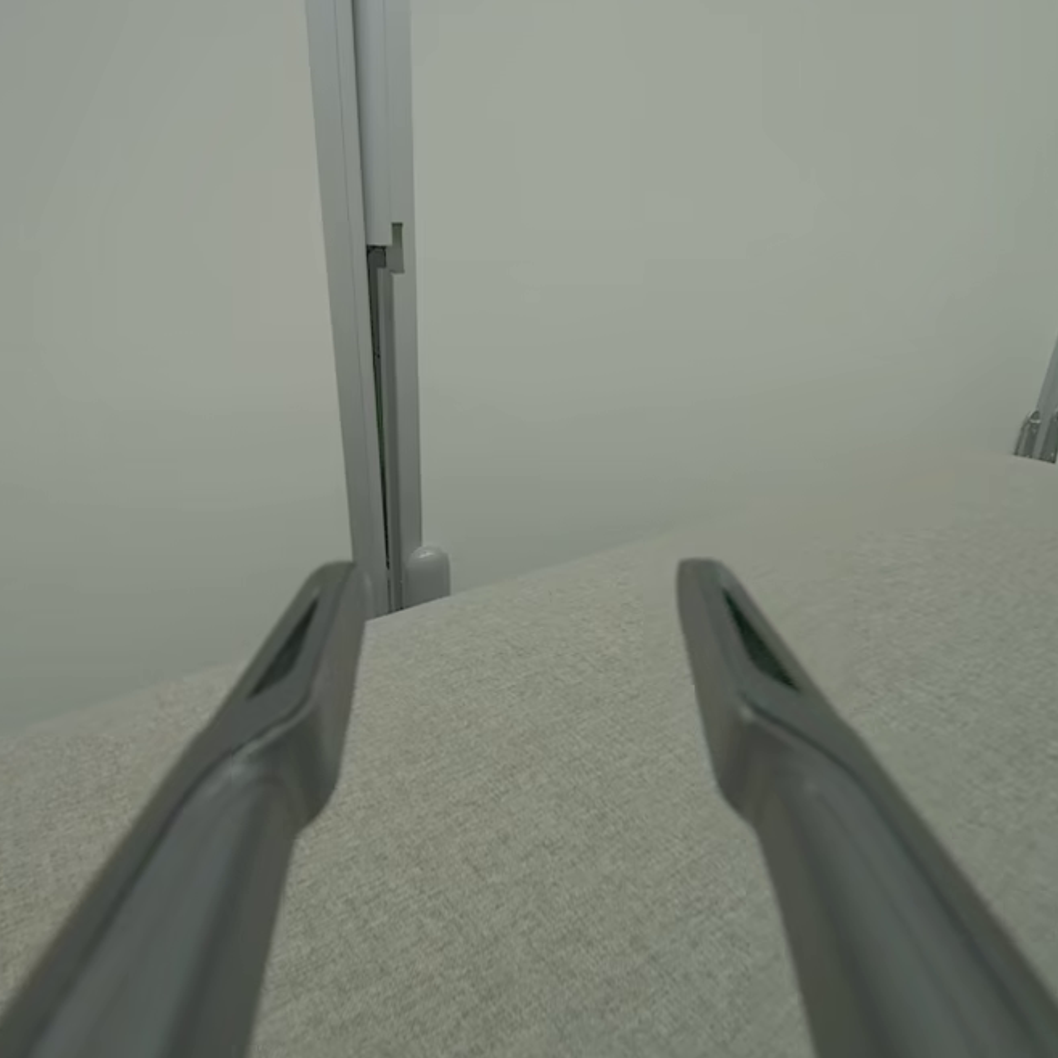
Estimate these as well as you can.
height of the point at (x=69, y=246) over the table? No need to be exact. 14 cm
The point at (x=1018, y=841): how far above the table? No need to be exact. 0 cm
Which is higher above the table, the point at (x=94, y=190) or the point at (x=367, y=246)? The point at (x=94, y=190)
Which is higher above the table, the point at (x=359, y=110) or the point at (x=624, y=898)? The point at (x=359, y=110)
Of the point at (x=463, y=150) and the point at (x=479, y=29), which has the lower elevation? The point at (x=463, y=150)
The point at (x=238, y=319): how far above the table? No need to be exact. 9 cm
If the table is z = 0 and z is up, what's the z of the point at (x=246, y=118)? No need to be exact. 22 cm
